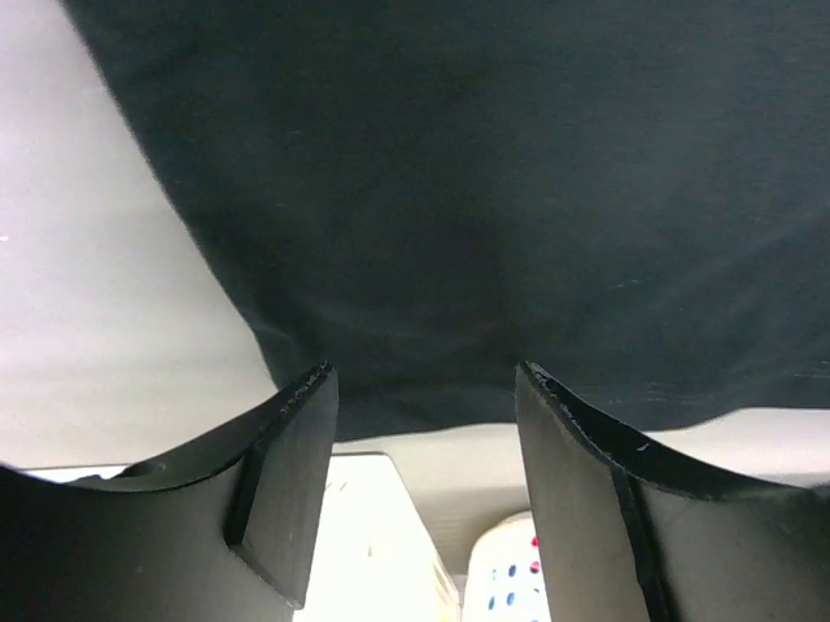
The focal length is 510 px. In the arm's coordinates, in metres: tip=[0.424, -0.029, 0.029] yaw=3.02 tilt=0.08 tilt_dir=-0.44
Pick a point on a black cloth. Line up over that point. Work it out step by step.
Black cloth: at (433, 193)
Where the gripper would land: (426, 360)
Gap right in the image ≈ 0.002 m
Gap up in the image ≈ 0.059 m
Image right, in the arm's axes = (cos(yaw), sin(yaw)) = (cos(3.02), sin(3.02)) = (-0.993, 0.121)
Image up, in the arm's axes = (-sin(yaw), cos(yaw)) = (-0.121, -0.993)
Move = gap right · image right + gap up · image up = 0.002 · (-0.993, 0.121) + 0.059 · (-0.121, -0.993) = (-0.009, -0.058) m
Target = tip + move = (0.424, -0.029) + (-0.009, -0.058) = (0.415, -0.087) m
Distance to move = √((-0.009)² + (-0.058)²) = 0.059 m
Lined up before the move (within 0.02 m)? 0.059 ≥ 0.02, so no
